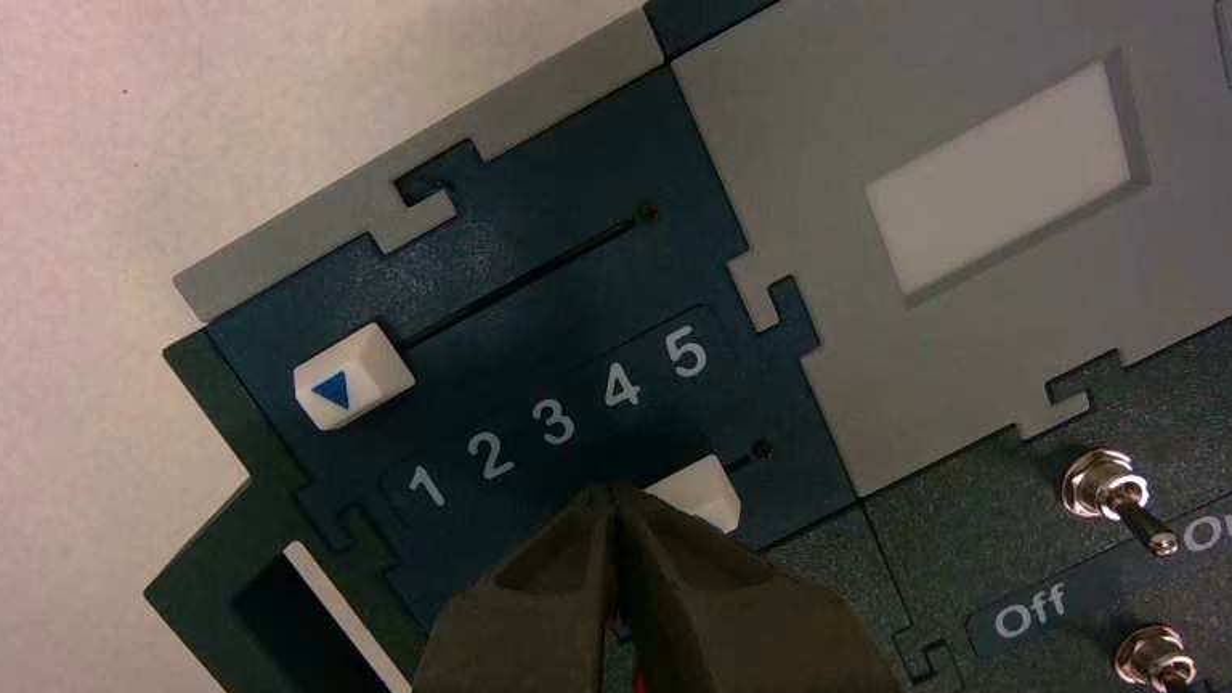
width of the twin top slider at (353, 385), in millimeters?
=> 19 mm.
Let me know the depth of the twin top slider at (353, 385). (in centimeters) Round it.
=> 12 cm.
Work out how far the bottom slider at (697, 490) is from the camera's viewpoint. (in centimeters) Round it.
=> 14 cm.
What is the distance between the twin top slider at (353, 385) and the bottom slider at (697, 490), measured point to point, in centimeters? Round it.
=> 7 cm.
